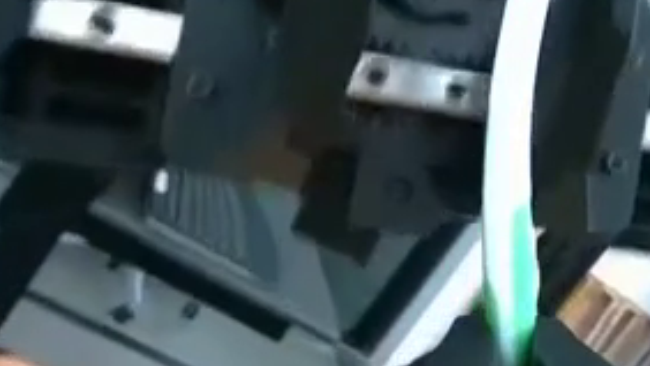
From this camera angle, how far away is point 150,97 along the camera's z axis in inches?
7.18

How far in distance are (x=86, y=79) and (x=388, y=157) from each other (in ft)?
0.235

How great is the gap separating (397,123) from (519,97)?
0.083 metres

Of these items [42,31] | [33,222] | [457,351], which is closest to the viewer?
[457,351]

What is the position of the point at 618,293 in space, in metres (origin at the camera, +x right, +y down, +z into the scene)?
(1.410, 0.529, 3.395)

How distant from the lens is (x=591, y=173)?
142 mm

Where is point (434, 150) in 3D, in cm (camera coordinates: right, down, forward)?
(2.7, -0.8, 18.0)

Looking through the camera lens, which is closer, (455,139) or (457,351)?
(457,351)

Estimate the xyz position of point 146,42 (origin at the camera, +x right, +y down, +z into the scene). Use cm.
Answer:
(-3.8, -3.1, 17.3)

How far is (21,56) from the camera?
6.99 inches

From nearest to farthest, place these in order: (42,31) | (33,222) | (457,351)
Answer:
(457,351) → (42,31) → (33,222)

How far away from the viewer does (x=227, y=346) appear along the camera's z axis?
9.546 ft

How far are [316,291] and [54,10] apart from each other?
940 millimetres

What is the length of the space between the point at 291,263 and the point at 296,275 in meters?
0.044

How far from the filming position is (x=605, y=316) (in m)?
3.431

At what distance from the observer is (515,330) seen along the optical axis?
9.3cm

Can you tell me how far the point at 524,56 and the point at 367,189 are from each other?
0.296ft

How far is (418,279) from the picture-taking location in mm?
3603

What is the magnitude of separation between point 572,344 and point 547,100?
0.061m

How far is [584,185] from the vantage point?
14.3 centimetres

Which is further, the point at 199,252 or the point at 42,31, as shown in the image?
the point at 199,252

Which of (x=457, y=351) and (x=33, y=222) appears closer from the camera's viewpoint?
(x=457, y=351)

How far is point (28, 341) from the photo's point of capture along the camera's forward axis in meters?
2.319
